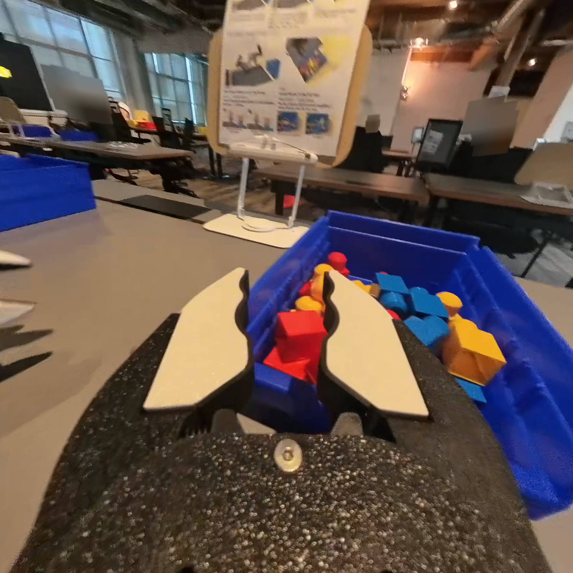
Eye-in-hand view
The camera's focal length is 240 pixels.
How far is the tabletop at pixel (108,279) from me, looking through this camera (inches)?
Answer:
14.2 in
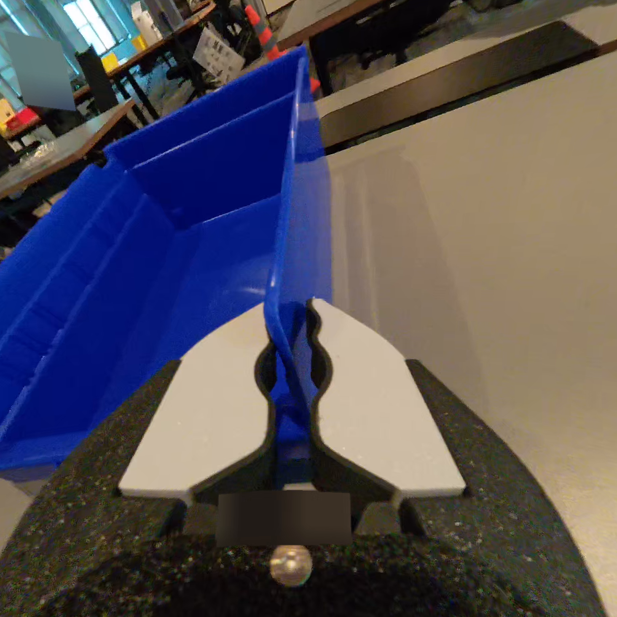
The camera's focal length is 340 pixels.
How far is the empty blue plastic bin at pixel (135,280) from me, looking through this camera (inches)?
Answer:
12.2 in
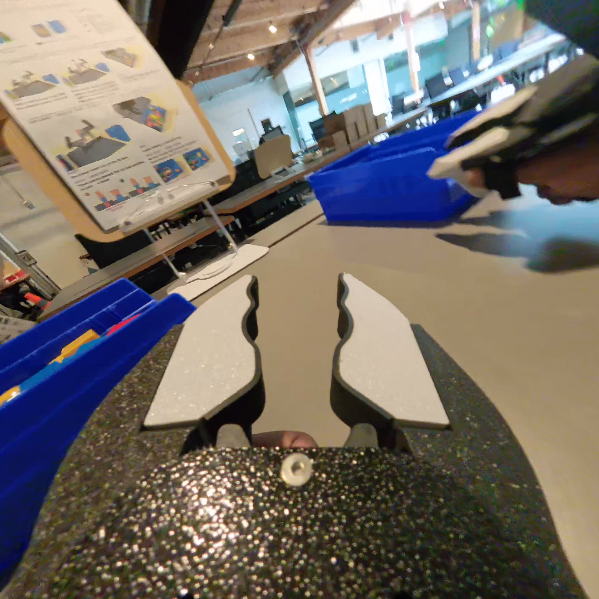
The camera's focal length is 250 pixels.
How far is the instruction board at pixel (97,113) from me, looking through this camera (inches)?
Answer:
18.3 in
